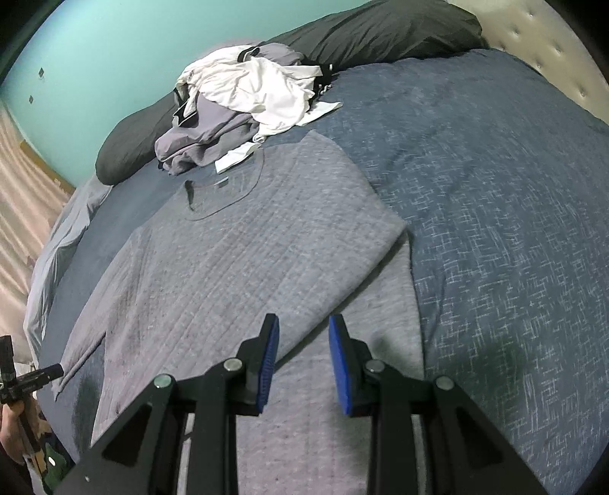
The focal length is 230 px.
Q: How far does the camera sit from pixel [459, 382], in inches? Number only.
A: 5.0
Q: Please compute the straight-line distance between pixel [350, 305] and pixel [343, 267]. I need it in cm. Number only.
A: 3.2
